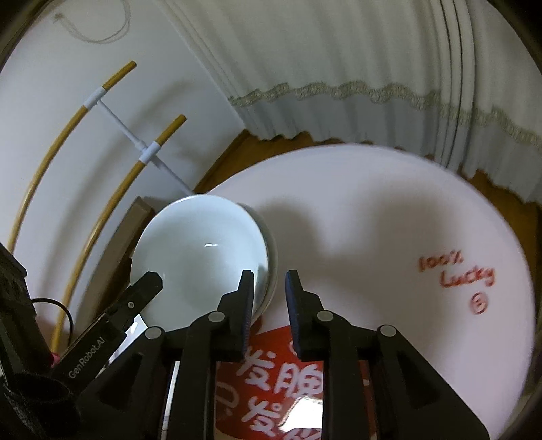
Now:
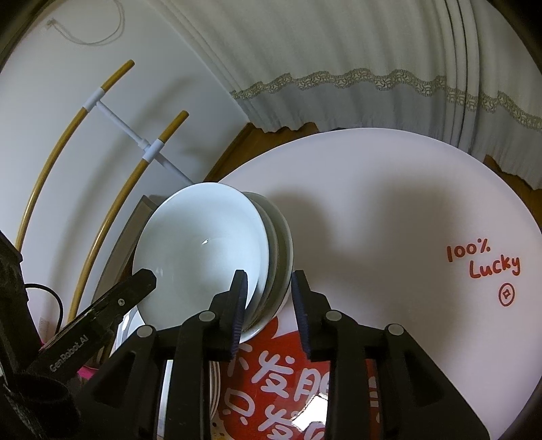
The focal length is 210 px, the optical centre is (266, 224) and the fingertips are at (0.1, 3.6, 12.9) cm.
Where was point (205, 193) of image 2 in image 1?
[204, 204]
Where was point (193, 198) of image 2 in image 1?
[192, 208]
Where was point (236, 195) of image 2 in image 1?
[233, 207]
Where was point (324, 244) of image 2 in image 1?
[312, 253]
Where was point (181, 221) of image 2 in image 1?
[179, 228]
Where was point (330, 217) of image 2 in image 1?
[319, 229]
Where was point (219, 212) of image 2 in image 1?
[216, 221]
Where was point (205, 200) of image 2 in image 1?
[204, 211]
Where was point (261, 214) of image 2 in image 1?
[258, 224]
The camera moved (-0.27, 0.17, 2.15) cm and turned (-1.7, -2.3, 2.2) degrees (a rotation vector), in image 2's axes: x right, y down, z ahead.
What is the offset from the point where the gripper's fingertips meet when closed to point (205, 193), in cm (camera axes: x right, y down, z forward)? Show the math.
Same point in image 1: (204, 204)
Lens distortion: small
Corrected for the turn = (204, 204) rotated by (1.7, 2.3, -2.2) degrees = (212, 200)
Disparity in x = 212 - 205 = 7 px, too small to triangulate
Depth: about 14.8 cm
Right of the camera: about -4.5 cm
Down from the camera: about -2.3 cm
Offset = (right, down, depth) - fingertips = (-4.5, -2.3, 14.8) - (0.1, 3.6, 12.9) = (-4.6, -5.9, 1.9) cm
If I closed now, would that point be between the fingertips? no
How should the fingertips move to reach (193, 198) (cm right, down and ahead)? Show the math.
Same point in image 1: (192, 208)
Lens distortion: small
Corrected for the turn = (192, 208) rotated by (1.7, 2.3, -2.2) degrees = (201, 205)
Disparity in x = 201 - 193 = 8 px, too small to triangulate
Depth: about 15.1 cm
Right of the camera: about -5.5 cm
Down from the camera: about -2.0 cm
Offset = (right, down, depth) - fingertips = (-5.5, -2.0, 15.1) - (0.1, 3.6, 12.9) = (-5.6, -5.6, 2.2) cm
If I closed now, would that point be between the fingertips? no
